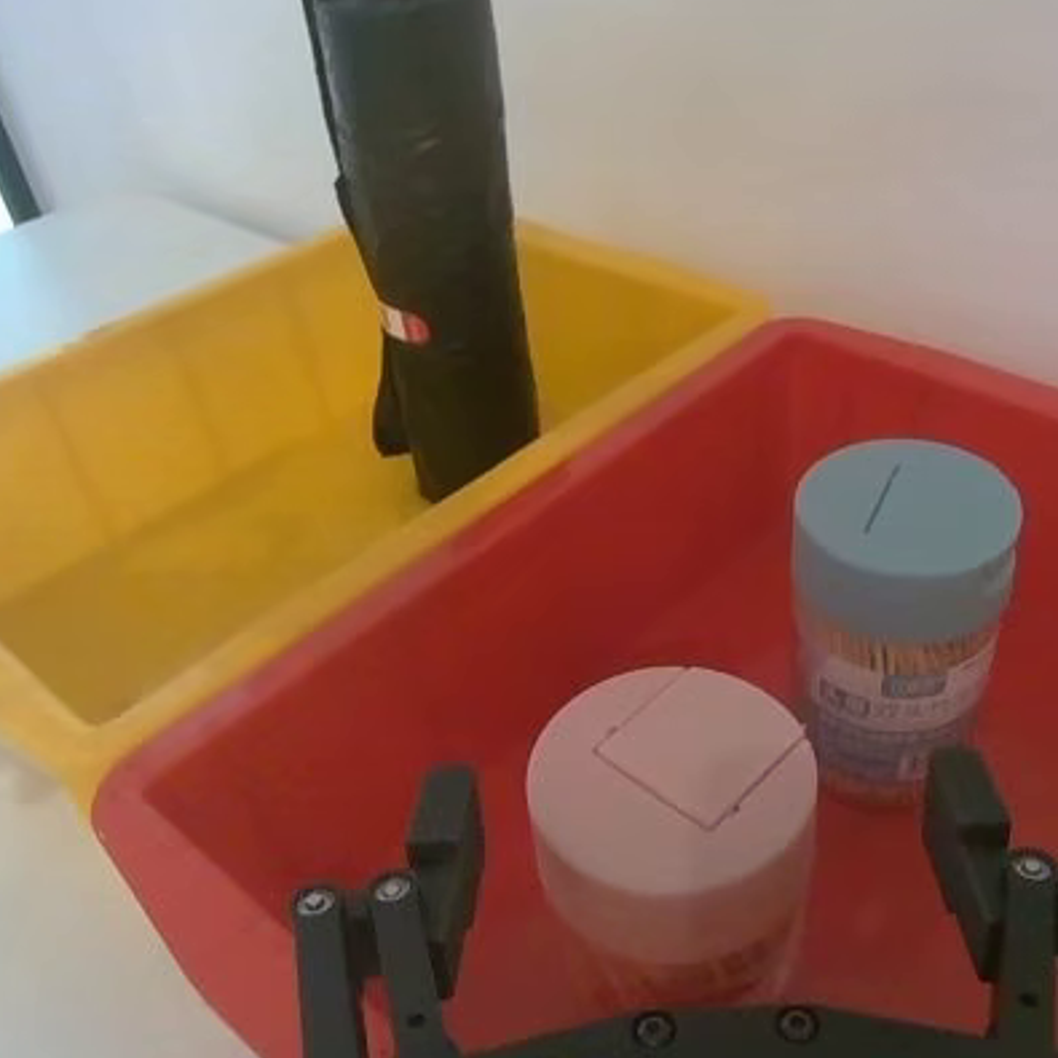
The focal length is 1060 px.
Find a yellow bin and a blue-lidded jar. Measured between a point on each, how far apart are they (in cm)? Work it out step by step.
Yellow bin: at (121, 483), depth ≈ 36.5 cm
Blue-lidded jar: at (903, 523), depth ≈ 22.4 cm
Difference in the image plane ≈ 24.1 cm
Depth difference = 36.5 - 22.4 = 14.1 cm
Distance = √(difference in the image plane² + depth difference²) = √(24.1² + 14.1²) = 27.9 cm
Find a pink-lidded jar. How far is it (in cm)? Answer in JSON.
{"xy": [673, 764], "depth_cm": 17.6}
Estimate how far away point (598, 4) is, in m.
0.361
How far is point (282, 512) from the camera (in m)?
0.382
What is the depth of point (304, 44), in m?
0.479
